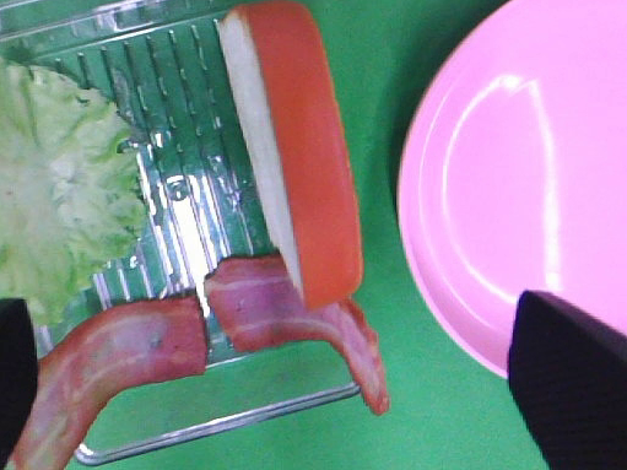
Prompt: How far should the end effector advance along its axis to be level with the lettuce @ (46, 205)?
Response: Around 15.8 centimetres to go.

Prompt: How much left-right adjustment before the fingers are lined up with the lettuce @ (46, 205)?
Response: Looks like 10.2 centimetres left.

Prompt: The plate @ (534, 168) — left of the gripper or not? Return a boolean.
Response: False

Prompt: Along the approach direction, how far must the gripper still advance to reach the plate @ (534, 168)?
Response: About 18.3 centimetres.

